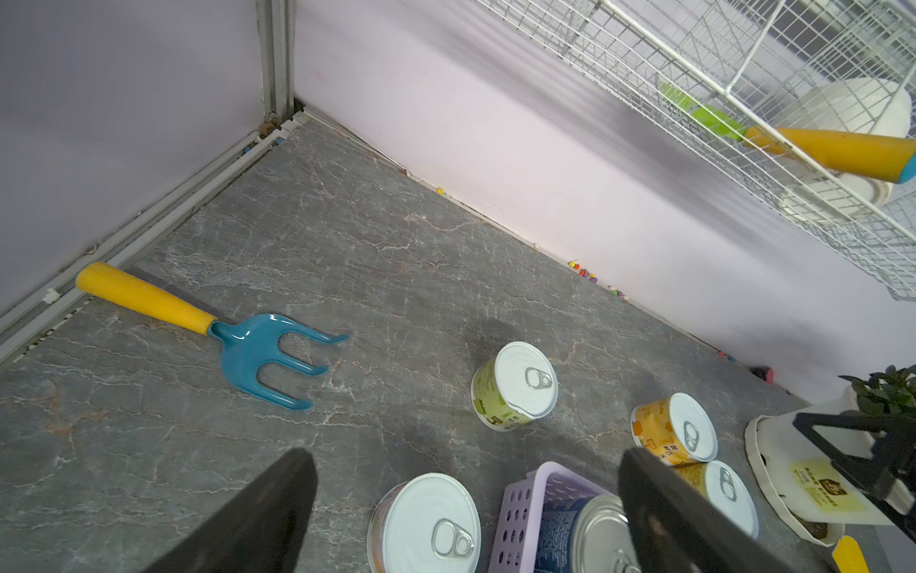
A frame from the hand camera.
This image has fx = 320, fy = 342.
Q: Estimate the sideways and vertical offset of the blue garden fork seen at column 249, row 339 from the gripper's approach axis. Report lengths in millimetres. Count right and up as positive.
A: [-198, -92]
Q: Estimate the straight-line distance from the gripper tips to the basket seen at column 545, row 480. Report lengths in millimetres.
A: 211
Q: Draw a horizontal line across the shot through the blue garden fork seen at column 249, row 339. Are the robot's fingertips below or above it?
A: below
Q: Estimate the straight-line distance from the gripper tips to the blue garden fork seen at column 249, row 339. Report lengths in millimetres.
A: 286
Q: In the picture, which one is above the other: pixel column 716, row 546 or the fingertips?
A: the fingertips
